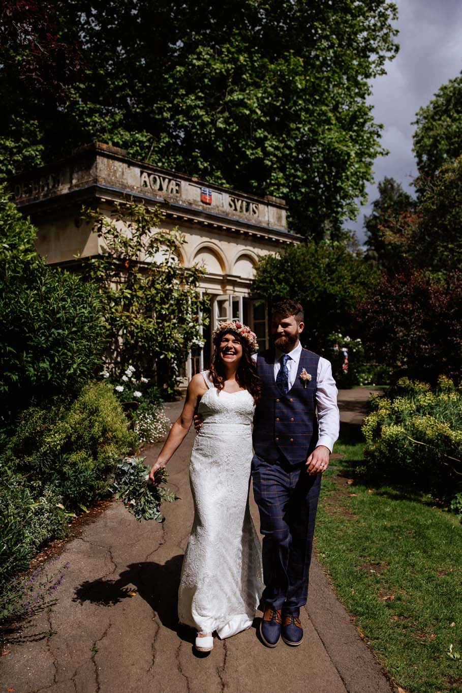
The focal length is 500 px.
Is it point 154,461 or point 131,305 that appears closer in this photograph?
point 154,461

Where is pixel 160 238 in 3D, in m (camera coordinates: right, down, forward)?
(-1.71, -2.62, 12.27)

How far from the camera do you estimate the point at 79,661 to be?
10.1 feet

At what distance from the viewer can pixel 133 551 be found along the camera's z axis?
4.76 metres

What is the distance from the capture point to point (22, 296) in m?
5.69

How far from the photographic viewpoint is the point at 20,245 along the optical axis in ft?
25.8

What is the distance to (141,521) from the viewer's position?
5.51 meters

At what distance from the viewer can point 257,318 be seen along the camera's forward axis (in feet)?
56.6

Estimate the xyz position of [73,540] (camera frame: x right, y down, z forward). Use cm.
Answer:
(-154, 189, 491)

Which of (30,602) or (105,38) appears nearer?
(30,602)

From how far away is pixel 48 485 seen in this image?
526 centimetres

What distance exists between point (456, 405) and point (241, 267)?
10.1 m

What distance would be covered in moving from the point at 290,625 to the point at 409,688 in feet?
2.63

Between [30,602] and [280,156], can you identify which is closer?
[30,602]

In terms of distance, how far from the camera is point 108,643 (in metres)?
3.28

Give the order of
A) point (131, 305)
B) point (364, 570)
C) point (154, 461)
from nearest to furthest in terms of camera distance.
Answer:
point (364, 570)
point (154, 461)
point (131, 305)

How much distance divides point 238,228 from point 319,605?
1286cm

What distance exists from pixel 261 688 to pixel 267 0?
22.7 meters

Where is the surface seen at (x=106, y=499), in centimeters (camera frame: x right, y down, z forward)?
(-151, 185, 612)

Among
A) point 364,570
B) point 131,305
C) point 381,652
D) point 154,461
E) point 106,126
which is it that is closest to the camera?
point 381,652

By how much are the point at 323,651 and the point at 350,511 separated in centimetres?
288

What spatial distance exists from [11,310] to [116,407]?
190 centimetres

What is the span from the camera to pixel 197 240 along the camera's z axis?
14352mm
